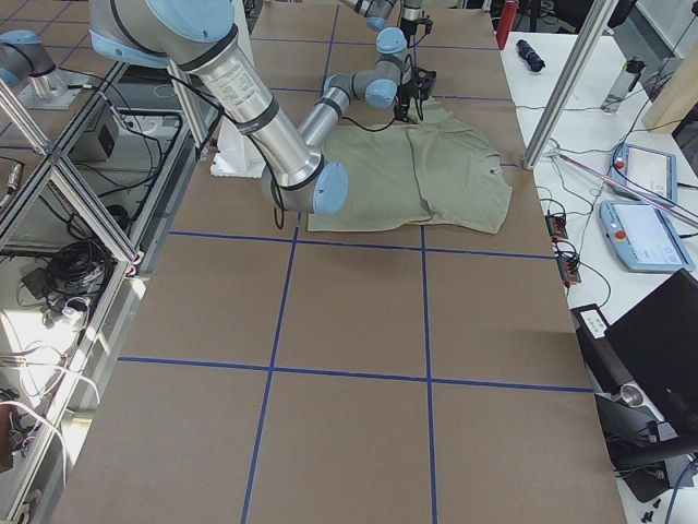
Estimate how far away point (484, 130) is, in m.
1.572
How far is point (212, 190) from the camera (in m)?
1.376
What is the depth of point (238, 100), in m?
0.684
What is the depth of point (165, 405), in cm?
97.1
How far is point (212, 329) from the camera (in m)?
1.086
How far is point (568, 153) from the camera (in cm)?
164.3
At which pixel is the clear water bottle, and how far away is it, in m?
(622, 86), 1.833 m
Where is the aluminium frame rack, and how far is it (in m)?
(85, 211), 1.747 m
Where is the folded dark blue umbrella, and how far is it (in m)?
(531, 57), 1.998 m
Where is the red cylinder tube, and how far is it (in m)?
(506, 20), 1.975 m
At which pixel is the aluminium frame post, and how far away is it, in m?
(584, 45), 1.072 m
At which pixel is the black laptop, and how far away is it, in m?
(649, 353), 0.895 m
